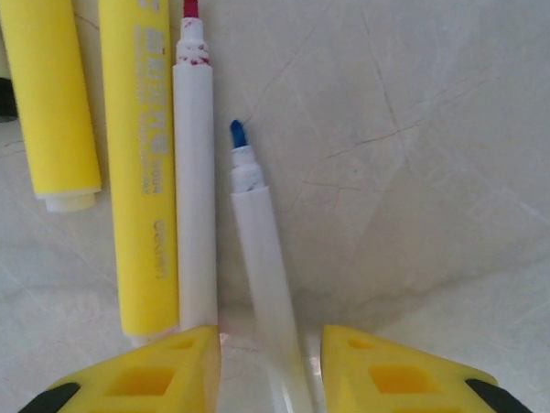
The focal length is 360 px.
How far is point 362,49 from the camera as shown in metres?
0.079

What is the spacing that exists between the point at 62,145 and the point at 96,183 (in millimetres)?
12

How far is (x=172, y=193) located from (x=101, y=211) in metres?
0.029

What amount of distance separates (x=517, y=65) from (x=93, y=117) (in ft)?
0.326

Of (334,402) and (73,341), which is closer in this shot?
(334,402)

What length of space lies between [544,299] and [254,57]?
0.283ft

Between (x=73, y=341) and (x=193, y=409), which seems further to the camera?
(x=73, y=341)

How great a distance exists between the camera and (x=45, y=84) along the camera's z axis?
0.080 metres

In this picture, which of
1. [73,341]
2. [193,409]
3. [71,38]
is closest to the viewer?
[193,409]

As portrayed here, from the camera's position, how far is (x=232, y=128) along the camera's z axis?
0.285 feet

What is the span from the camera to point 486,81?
75mm

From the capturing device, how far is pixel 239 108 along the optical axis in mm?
87

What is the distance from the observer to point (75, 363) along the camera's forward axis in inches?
4.47

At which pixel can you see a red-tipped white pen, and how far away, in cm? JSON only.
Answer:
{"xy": [195, 171], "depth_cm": 8.4}

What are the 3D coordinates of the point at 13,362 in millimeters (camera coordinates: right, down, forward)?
(-90, 53, 119)

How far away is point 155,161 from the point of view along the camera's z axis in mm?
82

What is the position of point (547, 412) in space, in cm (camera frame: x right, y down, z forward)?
(6.5, 4.9, 8.6)

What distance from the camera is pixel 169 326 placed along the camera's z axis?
90 millimetres
